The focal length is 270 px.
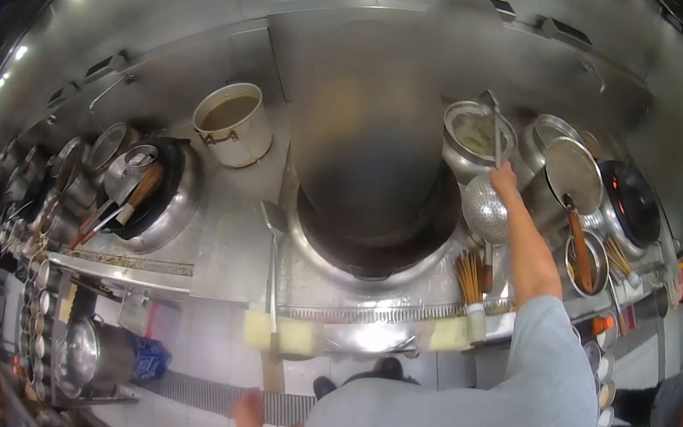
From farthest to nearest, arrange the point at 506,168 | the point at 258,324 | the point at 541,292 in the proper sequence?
the point at 258,324, the point at 506,168, the point at 541,292

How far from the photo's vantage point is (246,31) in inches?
35.25

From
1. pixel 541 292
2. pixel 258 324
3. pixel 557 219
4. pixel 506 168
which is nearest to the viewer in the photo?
pixel 541 292

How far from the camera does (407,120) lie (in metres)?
1.009

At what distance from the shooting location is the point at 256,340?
2.370ft

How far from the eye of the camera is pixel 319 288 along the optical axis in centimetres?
85.4

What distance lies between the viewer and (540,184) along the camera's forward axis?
2.885 ft

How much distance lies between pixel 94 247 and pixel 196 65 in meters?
1.120

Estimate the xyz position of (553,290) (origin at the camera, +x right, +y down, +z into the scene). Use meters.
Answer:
(0.357, 0.130, 0.345)

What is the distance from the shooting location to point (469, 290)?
75.1 centimetres

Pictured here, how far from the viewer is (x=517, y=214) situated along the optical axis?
47.6cm

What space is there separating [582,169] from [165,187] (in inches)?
66.49

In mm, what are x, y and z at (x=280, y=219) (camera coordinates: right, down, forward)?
(-209, 21, 923)

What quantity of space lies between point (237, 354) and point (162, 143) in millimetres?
1289

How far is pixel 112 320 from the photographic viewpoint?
1.434 metres

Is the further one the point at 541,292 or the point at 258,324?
the point at 258,324

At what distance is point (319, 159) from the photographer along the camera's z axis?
3.317 feet

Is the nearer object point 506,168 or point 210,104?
point 506,168

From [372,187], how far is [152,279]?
90.5 cm

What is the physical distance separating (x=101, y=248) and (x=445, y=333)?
5.348 ft

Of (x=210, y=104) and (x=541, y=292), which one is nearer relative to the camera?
(x=541, y=292)

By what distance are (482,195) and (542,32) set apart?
2.976 feet

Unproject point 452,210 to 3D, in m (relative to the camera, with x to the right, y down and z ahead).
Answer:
(0.293, -0.008, 0.682)
